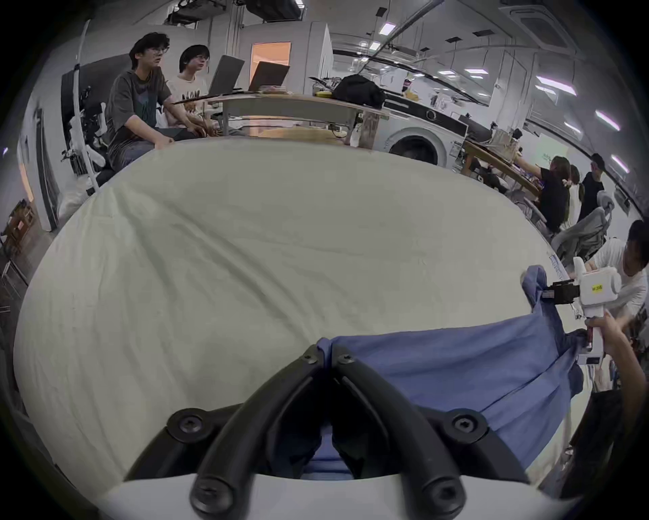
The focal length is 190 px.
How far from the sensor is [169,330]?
0.487ft

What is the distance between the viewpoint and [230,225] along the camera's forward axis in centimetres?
26.0

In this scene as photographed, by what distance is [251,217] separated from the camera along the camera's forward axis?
0.279m

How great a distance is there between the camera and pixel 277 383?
0.230ft

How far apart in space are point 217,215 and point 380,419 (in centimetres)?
32.0

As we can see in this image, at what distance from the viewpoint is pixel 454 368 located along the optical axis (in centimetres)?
14.8

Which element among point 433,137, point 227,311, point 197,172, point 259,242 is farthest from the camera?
point 433,137

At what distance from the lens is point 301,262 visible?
9.24 inches

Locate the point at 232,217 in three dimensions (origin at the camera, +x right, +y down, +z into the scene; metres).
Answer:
(-0.144, -0.067, 0.273)

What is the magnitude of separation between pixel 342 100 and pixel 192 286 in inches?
41.37

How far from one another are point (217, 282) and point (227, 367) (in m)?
0.096

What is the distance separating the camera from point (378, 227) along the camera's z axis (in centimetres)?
30.9

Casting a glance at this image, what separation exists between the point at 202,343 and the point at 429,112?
133.7 centimetres

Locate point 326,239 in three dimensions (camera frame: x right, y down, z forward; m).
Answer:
(0.002, -0.030, 0.270)

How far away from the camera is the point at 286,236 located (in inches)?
10.29

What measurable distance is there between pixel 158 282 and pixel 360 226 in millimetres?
302

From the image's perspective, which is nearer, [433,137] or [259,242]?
[259,242]

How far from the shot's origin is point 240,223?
0.266 meters

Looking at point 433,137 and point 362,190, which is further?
point 433,137

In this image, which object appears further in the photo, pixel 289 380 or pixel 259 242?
pixel 259 242

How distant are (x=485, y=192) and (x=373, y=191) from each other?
0.740m

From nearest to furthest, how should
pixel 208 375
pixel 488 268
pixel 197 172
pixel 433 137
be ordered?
1. pixel 208 375
2. pixel 488 268
3. pixel 197 172
4. pixel 433 137

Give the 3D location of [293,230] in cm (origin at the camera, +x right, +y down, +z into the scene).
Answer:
(-4.5, -4.3, 27.3)
